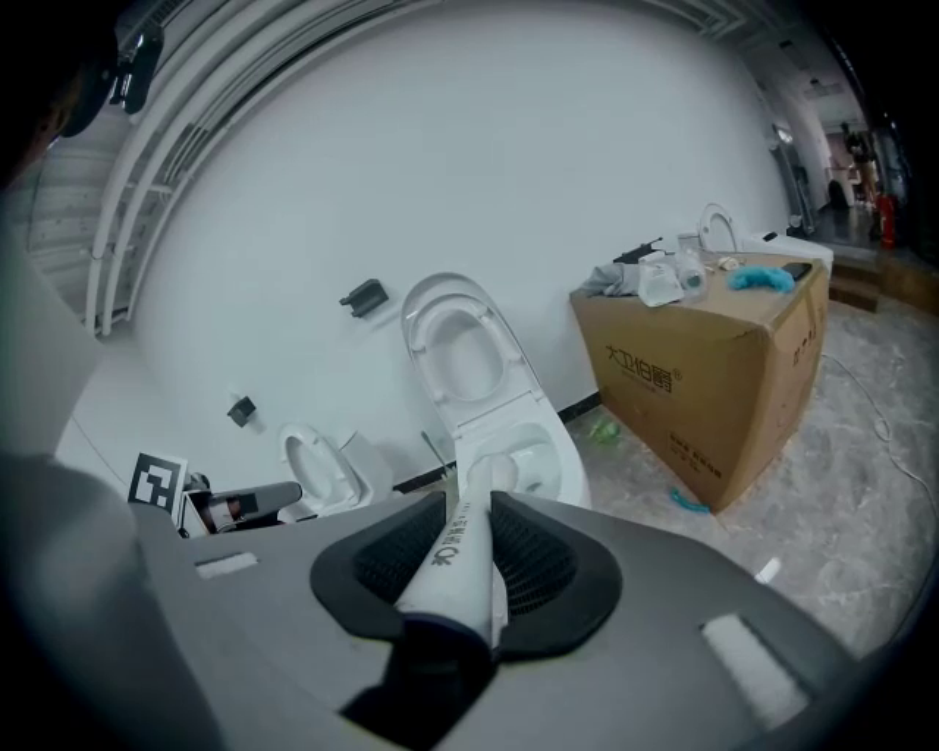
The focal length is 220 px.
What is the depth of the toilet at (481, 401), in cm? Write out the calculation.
True span ~ 37.4 cm
Edge pixels: (441, 417), (537, 381)
Apparent span = sqrt((537 - 441)**2 + (417 - 381)**2) = 103 px
Distance = focal length * true span / apparent span = 220 * 37.4 / 103 = 79.9 cm
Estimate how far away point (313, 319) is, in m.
0.925
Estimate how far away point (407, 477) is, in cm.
128.1
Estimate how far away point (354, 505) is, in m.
0.813
